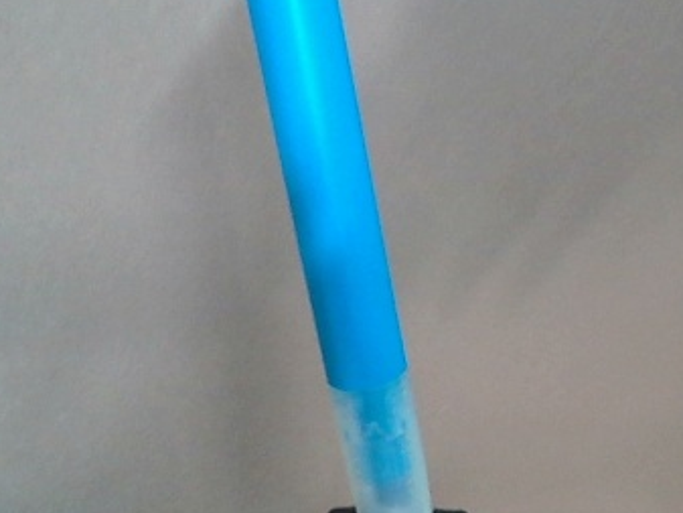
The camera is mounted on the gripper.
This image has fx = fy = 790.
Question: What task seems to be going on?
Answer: Gripping a pen-like object

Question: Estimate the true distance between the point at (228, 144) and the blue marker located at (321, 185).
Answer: That's roughly 10.5 centimetres.

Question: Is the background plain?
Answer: Yes, the background is a plain greyish surface.

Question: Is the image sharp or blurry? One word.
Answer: Blurry

